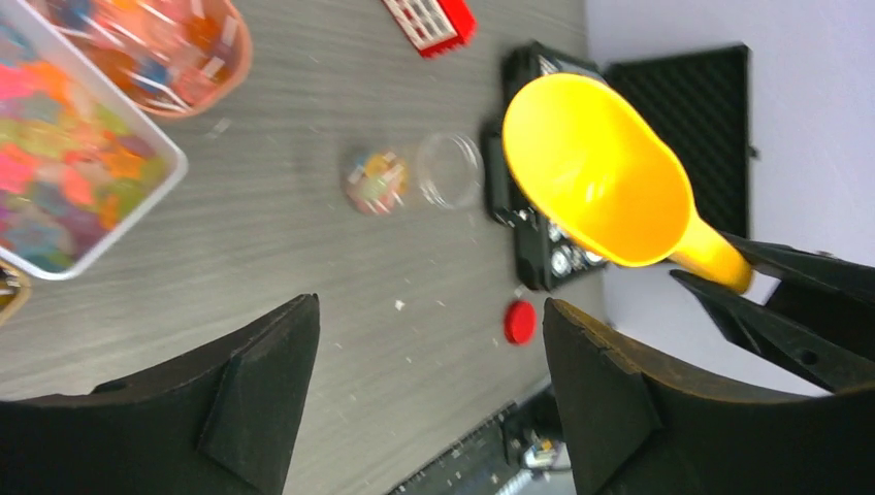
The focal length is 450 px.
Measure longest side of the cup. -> 13cm
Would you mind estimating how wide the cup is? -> 7cm
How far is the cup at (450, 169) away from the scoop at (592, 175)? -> 16cm
